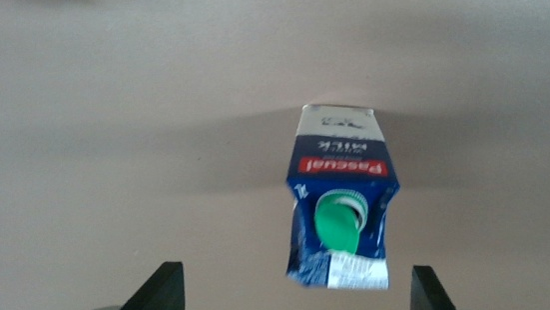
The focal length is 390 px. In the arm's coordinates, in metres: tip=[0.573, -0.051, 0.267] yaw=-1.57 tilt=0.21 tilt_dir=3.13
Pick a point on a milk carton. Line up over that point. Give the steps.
Milk carton: at (342, 181)
Where the gripper would land: (305, 205)
Offset right in the image ≈ 0.023 m
Offset up in the image ≈ 0.015 m
Image right, in the arm's axes = (cos(yaw), sin(yaw)) = (cos(-1.57), sin(-1.57)) = (0.001, -1.000)
Image up, in the arm's axes = (-sin(yaw), cos(yaw)) = (1.000, 0.001)
Move = offset right · image right + offset up · image up = 0.023 · (0.001, -1.000) + 0.015 · (1.000, 0.001) = (0.015, -0.023) m
Target = tip + move = (0.573, -0.051) + (0.015, -0.023) = (0.588, -0.074) m
Distance to move = √(0.015² + (-0.023)²) = 0.027 m
Lined up before the move (within 0.02 m)? 0.027 ≥ 0.02, so no
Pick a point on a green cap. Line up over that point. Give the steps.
Green cap: at (342, 208)
Where the gripper would land: (305, 205)
Offset right in the image ≈ 0.022 m
Offset up in the image ≈ 0.004 m
Image right, in the arm's axes = (cos(yaw), sin(yaw)) = (cos(-1.57), sin(-1.57)) = (0.001, -1.000)
Image up, in the arm's axes = (-sin(yaw), cos(yaw)) = (1.000, 0.001)
Move = offset right · image right + offset up · image up = 0.022 · (0.001, -1.000) + 0.004 · (1.000, 0.001) = (0.004, -0.022) m
Target = tip + move = (0.573, -0.051) + (0.004, -0.022) = (0.577, -0.073) m
Distance to move = √(0.004² + (-0.022)²) = 0.022 m
Lined up before the move (within 0.02 m)? 0.022 ≥ 0.02, so no
